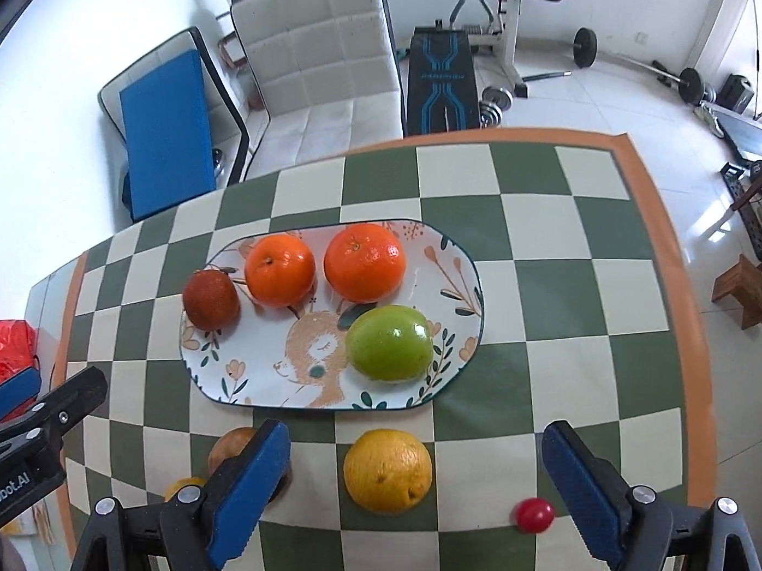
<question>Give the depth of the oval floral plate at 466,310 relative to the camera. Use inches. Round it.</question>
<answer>10 in</answer>
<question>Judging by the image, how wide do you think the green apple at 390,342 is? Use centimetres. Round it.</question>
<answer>6 cm</answer>
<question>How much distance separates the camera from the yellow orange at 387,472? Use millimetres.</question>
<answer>199 mm</answer>
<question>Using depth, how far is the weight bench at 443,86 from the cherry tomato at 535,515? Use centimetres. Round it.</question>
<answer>149 cm</answer>
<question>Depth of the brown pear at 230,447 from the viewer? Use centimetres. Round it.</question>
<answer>21 cm</answer>
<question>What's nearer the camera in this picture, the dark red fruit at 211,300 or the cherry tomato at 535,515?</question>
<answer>The cherry tomato</answer>
